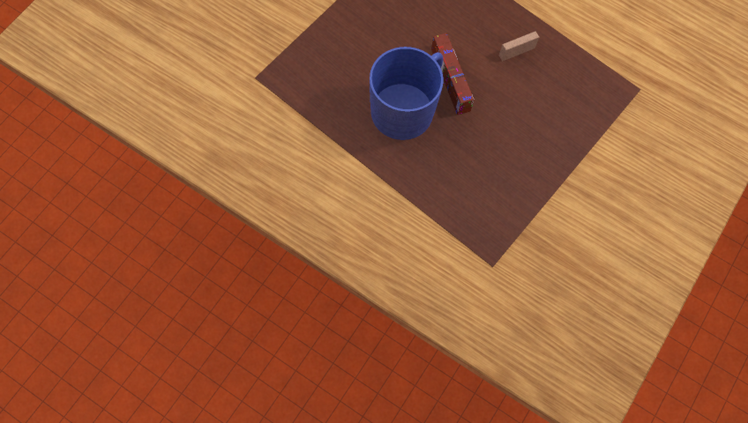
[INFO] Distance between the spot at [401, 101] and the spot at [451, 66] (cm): 8.5 centimetres
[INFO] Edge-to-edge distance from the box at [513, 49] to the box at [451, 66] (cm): 7.2 centimetres
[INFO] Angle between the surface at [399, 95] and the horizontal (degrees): 0°
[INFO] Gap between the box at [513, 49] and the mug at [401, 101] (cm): 10.0 centimetres
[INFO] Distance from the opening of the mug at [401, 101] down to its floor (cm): 8.7 centimetres
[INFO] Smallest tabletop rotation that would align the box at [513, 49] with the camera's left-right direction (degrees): 25°
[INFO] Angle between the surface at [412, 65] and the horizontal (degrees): 88°
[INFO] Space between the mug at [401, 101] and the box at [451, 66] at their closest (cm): 0.8 centimetres
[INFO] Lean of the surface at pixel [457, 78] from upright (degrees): 89°
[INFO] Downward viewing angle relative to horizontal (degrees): 69°
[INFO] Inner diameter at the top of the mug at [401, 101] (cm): 9.1 centimetres
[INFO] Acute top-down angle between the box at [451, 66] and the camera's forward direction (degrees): 22°
